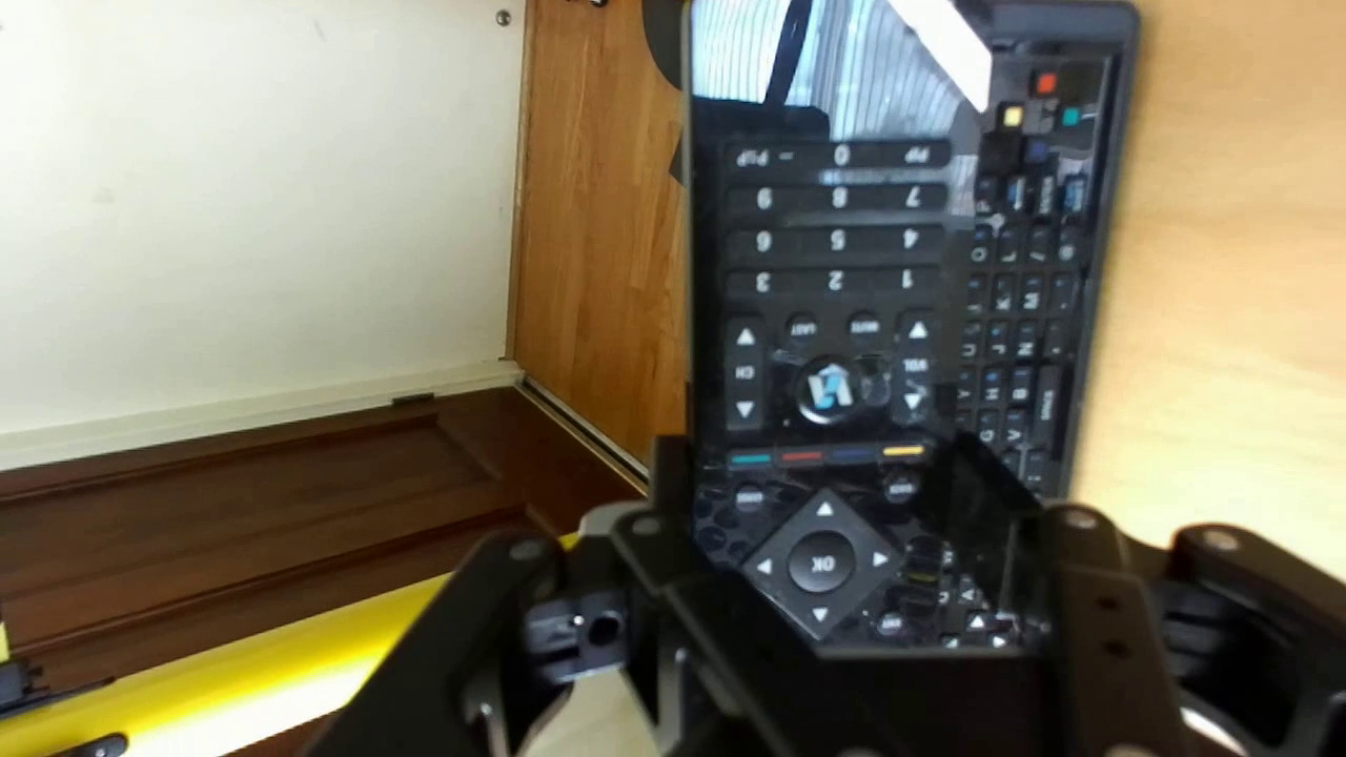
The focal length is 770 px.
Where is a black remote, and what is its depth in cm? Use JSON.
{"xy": [899, 206], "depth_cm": 14.4}
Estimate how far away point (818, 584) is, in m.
0.159
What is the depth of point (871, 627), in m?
0.163
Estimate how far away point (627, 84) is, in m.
1.572
